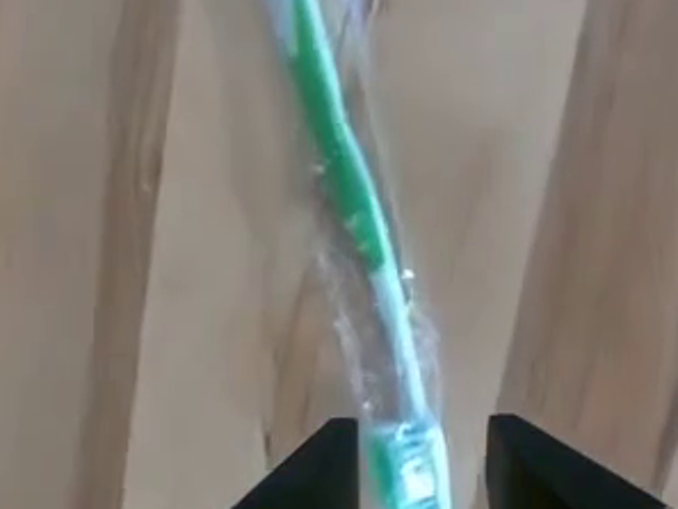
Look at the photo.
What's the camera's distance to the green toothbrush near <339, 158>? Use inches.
~6.6 inches
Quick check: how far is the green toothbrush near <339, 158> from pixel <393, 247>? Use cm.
~2.4 centimetres
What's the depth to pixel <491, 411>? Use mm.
~173 millimetres
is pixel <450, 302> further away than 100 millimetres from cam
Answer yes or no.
Yes
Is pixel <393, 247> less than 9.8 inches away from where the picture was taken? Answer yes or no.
Yes
